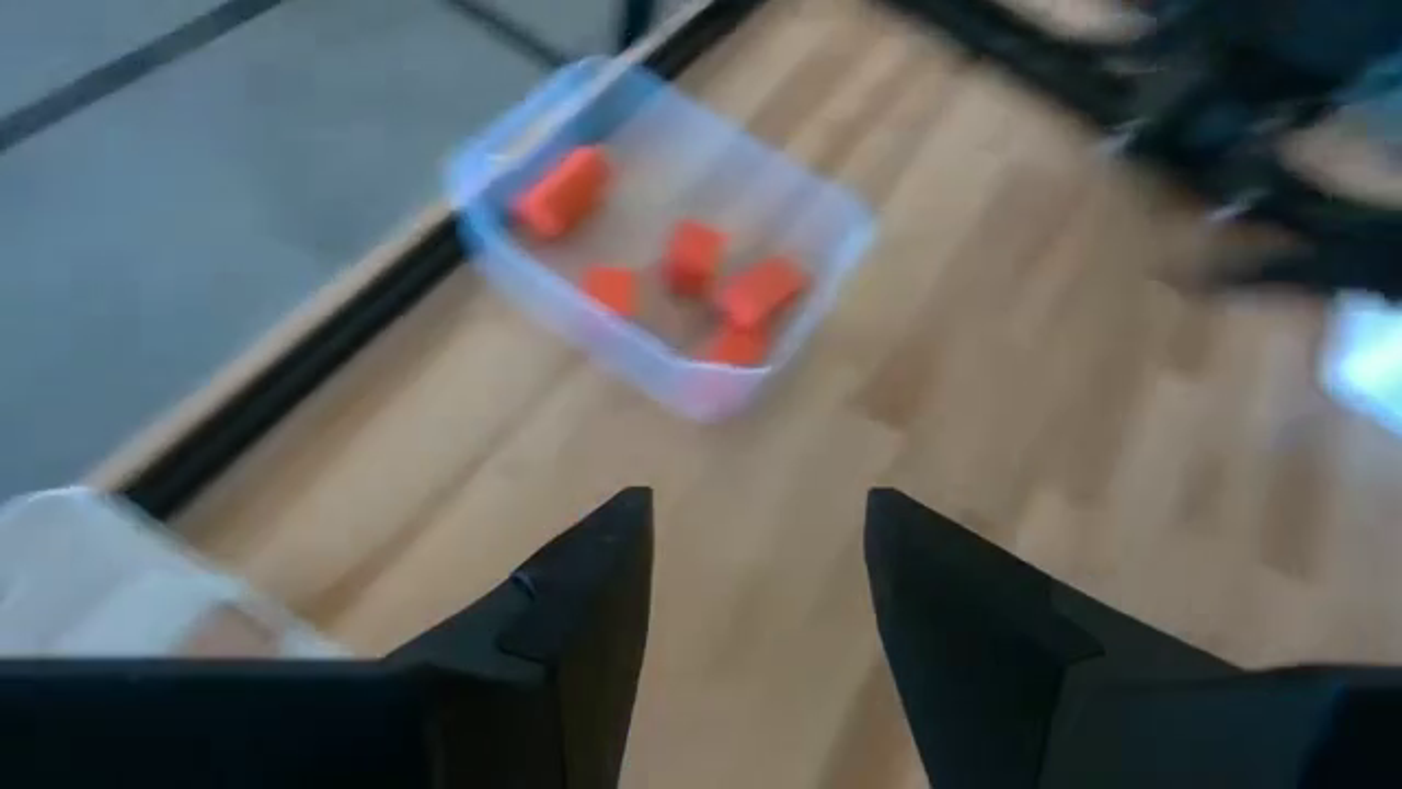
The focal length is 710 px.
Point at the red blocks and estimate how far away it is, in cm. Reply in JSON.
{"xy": [697, 261], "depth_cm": 41.6}
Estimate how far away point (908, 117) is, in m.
0.564
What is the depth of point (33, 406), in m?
1.208
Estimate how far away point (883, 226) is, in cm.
50.4
